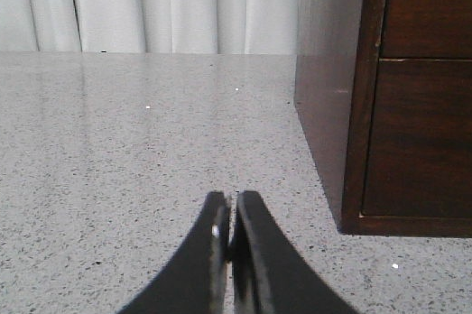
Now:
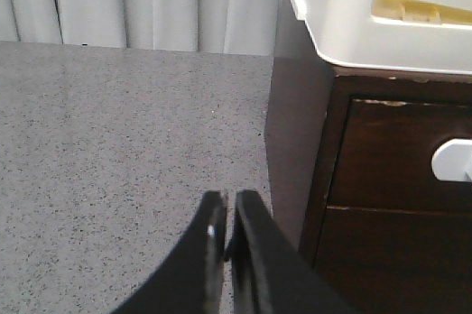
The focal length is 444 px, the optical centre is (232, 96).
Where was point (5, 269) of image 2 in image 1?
[9, 201]
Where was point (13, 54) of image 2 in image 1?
[32, 59]
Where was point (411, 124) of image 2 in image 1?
out of view
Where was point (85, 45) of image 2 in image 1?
[104, 52]
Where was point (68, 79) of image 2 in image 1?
[85, 73]
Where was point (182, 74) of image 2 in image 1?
[203, 68]
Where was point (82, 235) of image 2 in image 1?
[97, 175]
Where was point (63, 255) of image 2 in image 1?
[76, 190]
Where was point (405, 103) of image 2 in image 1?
out of view
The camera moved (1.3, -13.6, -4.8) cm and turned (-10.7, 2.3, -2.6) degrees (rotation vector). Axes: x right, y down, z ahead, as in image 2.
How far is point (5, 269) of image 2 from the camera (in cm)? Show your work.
Match in image 1: (9, 201)
Lens distortion: small
Without the rotation = (9, 201) rotated by (10.7, -2.3, 2.6) degrees = (-11, 107)
Parallax in y = 107 − 269 = -162 px
Pixels from centre = 107 − 96 = 11 px
Depth = (focal length × move down − pixels from centre × move ahead) / parallax = (444 × (-13.6) − 11 × (-4.8)) / (-162) = (-6038.4 − (-52.8)) / (-162) = -5985.6 / (-162) = 36.9 cm
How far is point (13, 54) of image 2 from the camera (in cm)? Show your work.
Match in image 1: (32, 59)
Lens distortion: small
Without the rotation = (32, 59) rotated by (10.7, -2.3, 2.6) degrees = (6, -39)
Parallax in y = -39 − 54 = -93 px
Pixels from centre = -39 − 96 = -135 px
Depth = (focal length × move down − pixels from centre × move ahead) / parallax = (444 × (-13.6) − (-135) × (-4.8)) / (-93) = (-6038.4 − 648) / (-93) = -6686.4 / (-93) = 71.9 cm
